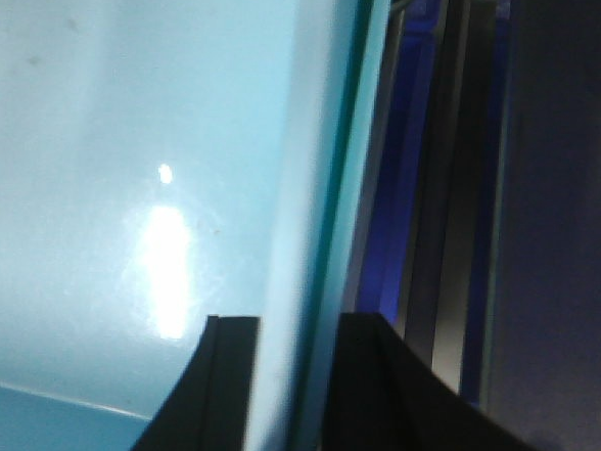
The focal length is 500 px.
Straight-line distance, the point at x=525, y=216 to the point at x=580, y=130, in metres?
0.046 metres.

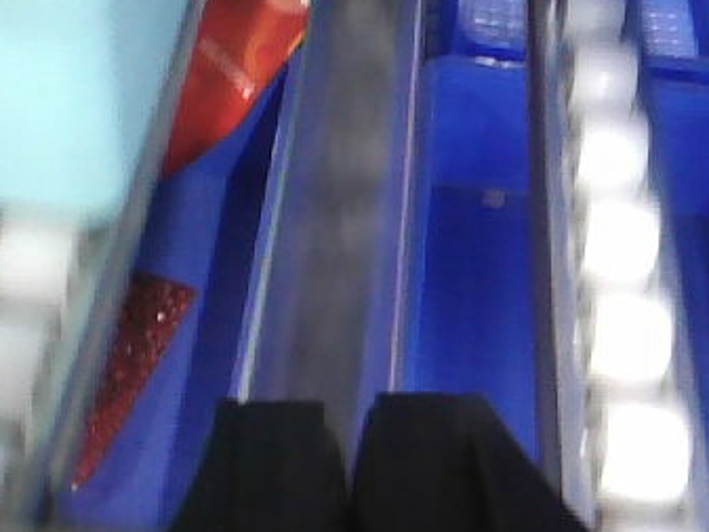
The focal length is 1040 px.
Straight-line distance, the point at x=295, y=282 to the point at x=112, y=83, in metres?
0.071 metres.

